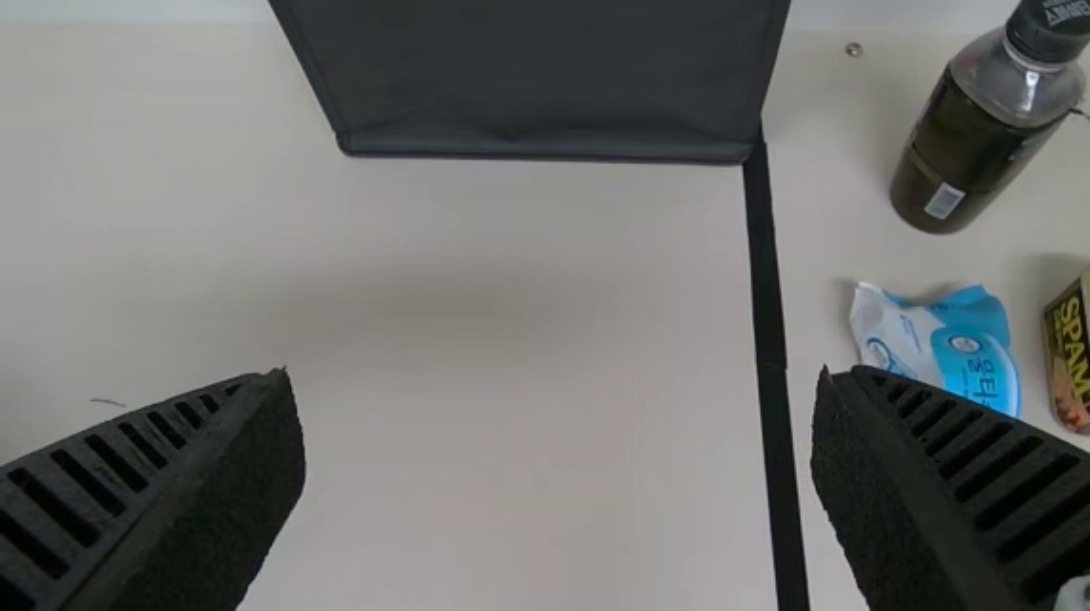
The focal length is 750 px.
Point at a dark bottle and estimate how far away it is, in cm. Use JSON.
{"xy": [1005, 94], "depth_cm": 40.3}
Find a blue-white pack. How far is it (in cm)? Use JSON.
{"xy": [949, 341], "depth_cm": 41.5}
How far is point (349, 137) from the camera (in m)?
0.523
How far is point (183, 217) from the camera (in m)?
0.511
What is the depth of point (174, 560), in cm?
7.9
